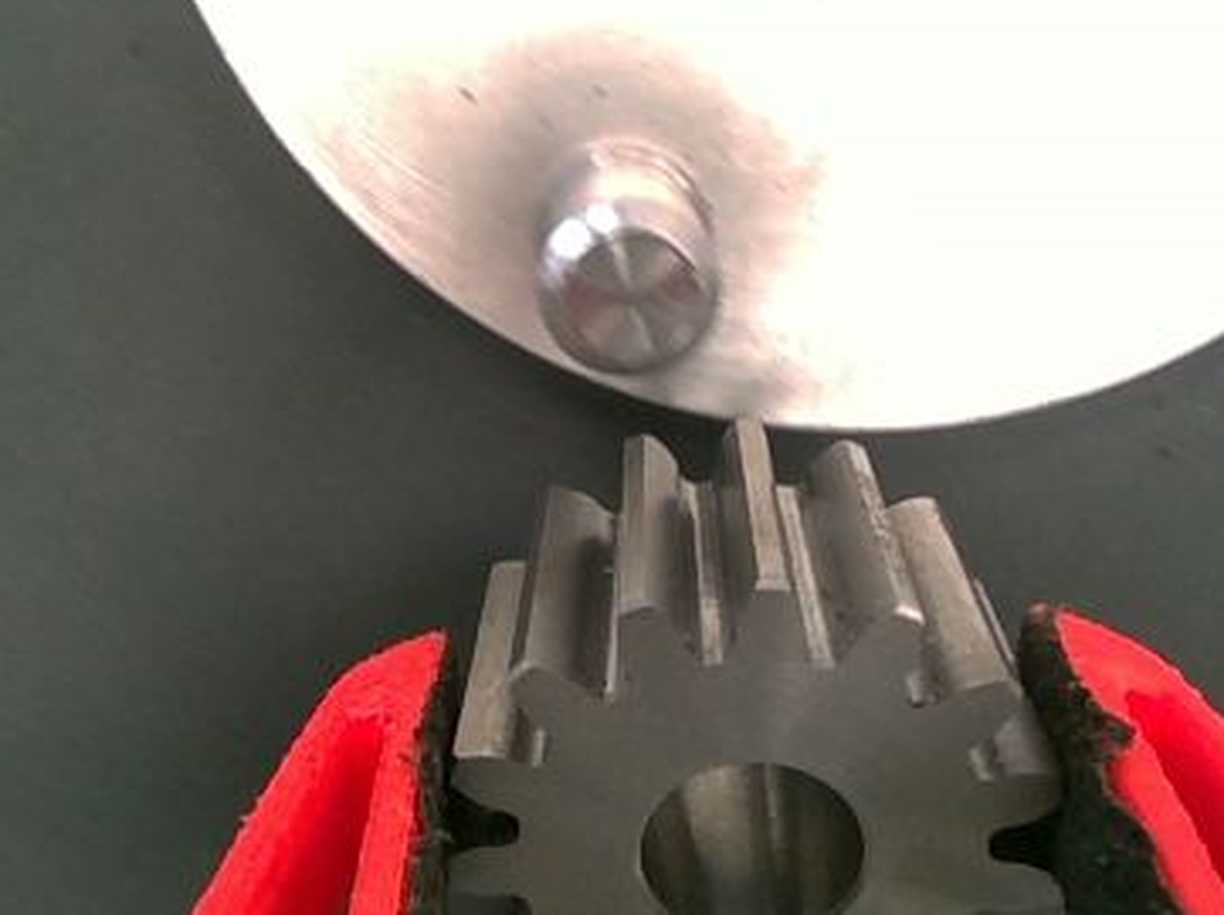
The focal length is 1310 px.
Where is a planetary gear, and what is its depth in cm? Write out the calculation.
Position in the image: (754, 737)
Edges: (456, 752), (1049, 752)
Apparent size = 1049 - 456 = 593 px
True size: about 3.9 cm
Distance = focal length * true size / apparent size = 1310 * 3.9 / 593 = 8.6 cm
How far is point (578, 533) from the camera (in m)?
0.100
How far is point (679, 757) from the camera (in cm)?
8.4
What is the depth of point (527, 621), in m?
0.086
